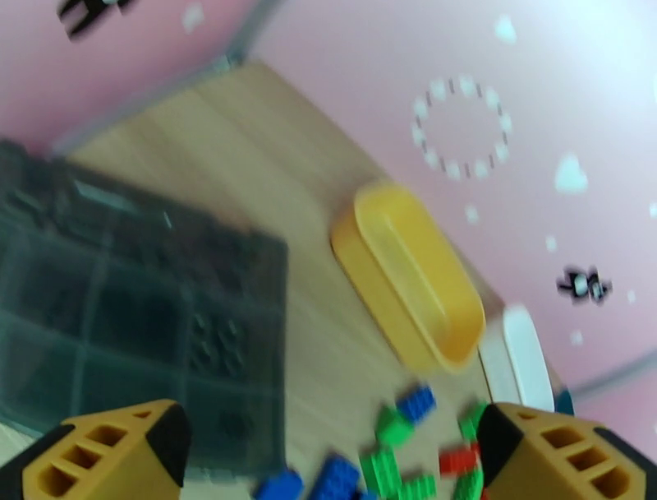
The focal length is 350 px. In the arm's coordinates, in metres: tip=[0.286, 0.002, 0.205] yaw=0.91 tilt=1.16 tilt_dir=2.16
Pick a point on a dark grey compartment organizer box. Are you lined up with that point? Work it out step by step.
Dark grey compartment organizer box: pixel (123, 321)
Where the gripper would land if lowered straight down: (199, 432)
Error right in the picture ~ -0.062 m
Error up in the picture ~ 0.061 m
Picture right, in the arm's axes = (cos(yaw), sin(yaw)) = (cos(0.91), sin(0.91)) = (0.614, 0.790)
Picture up, in the arm's axes = (-sin(yaw), cos(yaw)) = (-0.790, 0.614)
Move = error right * picture right + error up * picture up = -0.062 * (0.614, 0.790) + 0.061 * (-0.790, 0.614) = (-0.086, -0.012) m
New position = tip + move = (0.286, 0.002) + (-0.086, -0.012) = (0.200, -0.010) m
Length of the move = sqrt((-0.086)**2 + (-0.012)**2) = 0.087 m
Lined up (within 0.02 m)? 0.087 >= 0.02, so no
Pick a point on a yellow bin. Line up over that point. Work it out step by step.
Yellow bin: pixel (411, 275)
Where the gripper would land if lowered straight down: (199, 432)
Error right in the picture ~ 0.283 m
Error up in the picture ~ 0.238 m
Picture right, in the arm's axes = (cos(yaw), sin(yaw)) = (cos(0.91), sin(0.91)) = (0.614, 0.790)
Picture up, in the arm's axes = (-sin(yaw), cos(yaw)) = (-0.790, 0.614)
Move = error right * picture right + error up * picture up = 0.283 * (0.614, 0.790) + 0.238 * (-0.790, 0.614) = (-0.014, 0.370) m
New position = tip + move = (0.286, 0.002) + (-0.014, 0.370) = (0.272, 0.372) m
Length of the move = sqrt((-0.014)**2 + 0.370**2) = 0.370 m
Lined up before the move (within 0.02 m)? 0.370 >= 0.02, so no
